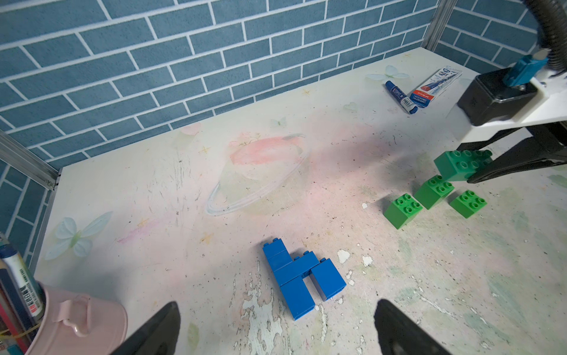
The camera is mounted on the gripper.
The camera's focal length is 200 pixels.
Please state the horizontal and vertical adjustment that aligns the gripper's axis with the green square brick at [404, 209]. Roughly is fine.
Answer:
right 19 centimeters / down 7 centimeters
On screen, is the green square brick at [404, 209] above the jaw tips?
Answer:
yes
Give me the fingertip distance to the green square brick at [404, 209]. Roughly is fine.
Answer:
28 centimeters
